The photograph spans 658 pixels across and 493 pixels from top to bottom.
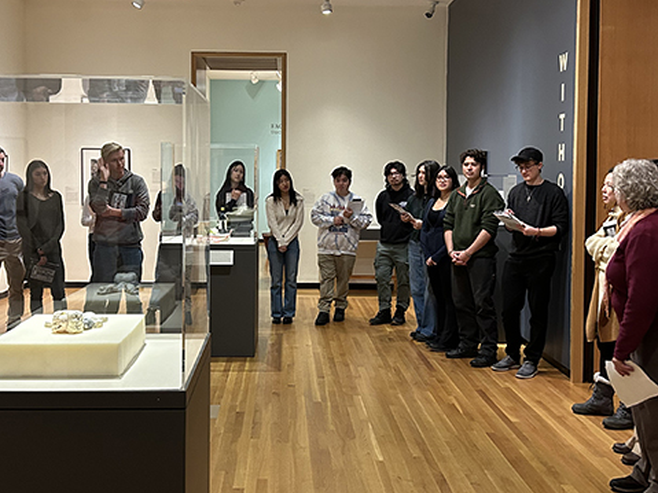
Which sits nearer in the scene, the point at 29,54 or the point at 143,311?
the point at 143,311

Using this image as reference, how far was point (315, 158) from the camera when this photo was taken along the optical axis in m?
10.2

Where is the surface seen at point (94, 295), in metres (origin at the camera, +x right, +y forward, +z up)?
(-0.60, 2.10, -0.13)

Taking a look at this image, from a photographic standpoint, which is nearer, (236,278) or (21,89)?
(21,89)

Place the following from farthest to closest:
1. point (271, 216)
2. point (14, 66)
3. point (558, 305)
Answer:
point (14, 66) → point (271, 216) → point (558, 305)

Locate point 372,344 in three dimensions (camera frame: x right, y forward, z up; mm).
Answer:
(371, 7071, -825)

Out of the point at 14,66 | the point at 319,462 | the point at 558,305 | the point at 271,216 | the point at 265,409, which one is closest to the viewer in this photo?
the point at 319,462

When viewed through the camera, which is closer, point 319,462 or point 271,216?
point 319,462

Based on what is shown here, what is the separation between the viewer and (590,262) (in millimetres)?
5383

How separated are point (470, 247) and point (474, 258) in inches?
4.4

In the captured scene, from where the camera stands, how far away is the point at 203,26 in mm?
9988

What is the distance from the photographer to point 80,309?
212cm

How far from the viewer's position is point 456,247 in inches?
255

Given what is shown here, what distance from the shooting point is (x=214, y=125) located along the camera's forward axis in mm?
14461

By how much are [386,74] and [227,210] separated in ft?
12.7

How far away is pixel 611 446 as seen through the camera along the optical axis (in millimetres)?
4385

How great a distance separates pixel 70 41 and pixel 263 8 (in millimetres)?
2395

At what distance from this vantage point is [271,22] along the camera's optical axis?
10019 millimetres

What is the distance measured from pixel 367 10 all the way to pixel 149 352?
8.64 meters

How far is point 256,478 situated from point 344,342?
3.29 meters

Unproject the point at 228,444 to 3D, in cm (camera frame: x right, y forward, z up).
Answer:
(-52, 431, -102)

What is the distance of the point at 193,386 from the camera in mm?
2145

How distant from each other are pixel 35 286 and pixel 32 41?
866 centimetres
